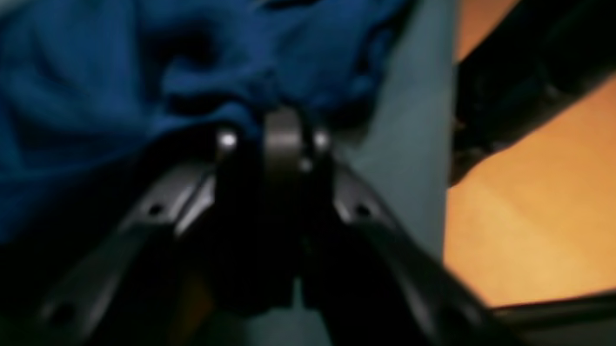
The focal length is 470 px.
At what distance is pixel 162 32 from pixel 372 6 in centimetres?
17.5

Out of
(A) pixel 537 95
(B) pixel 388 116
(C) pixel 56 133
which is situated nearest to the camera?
(C) pixel 56 133

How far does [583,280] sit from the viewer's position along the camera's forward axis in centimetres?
134.8

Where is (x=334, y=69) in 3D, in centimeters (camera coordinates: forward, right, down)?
(37.0, 1.9, -8.0)

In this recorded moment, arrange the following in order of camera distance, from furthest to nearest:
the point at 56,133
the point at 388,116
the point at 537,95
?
1. the point at 537,95
2. the point at 388,116
3. the point at 56,133

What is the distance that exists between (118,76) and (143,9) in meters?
0.06

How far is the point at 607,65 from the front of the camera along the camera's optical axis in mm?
981

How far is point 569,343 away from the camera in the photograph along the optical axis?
1.043 ft

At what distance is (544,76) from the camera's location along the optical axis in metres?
1.06

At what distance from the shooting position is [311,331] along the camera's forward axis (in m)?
0.30

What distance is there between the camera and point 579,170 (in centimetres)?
150.3

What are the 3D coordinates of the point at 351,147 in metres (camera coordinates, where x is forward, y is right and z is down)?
(0.359, 0.032, -0.019)

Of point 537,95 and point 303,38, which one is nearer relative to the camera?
point 303,38

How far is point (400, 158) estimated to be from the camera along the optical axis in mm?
369

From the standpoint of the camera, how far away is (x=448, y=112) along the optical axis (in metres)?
0.41

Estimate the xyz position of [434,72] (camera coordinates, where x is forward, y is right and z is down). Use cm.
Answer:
(41.8, 10.7, -8.7)

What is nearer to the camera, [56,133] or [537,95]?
[56,133]

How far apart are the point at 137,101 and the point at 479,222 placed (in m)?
1.18

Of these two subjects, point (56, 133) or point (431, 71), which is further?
point (431, 71)

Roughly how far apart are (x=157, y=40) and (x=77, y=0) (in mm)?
67

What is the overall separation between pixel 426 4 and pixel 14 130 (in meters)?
0.36

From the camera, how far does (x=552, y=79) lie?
1.05 meters

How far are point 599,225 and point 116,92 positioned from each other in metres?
1.49
